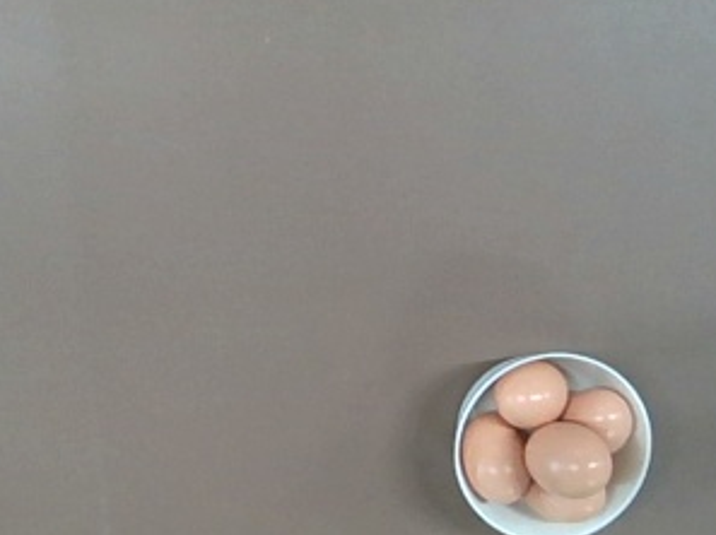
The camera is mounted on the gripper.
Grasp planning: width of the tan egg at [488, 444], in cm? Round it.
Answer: Something like 4 cm.
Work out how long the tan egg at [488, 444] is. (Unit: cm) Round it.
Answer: 5 cm, roughly.
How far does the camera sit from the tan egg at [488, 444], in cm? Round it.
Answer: I'd say 56 cm.
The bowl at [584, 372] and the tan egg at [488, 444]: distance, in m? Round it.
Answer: Close to 0.08 m.
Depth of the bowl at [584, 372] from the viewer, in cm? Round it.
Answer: About 57 cm from the camera.
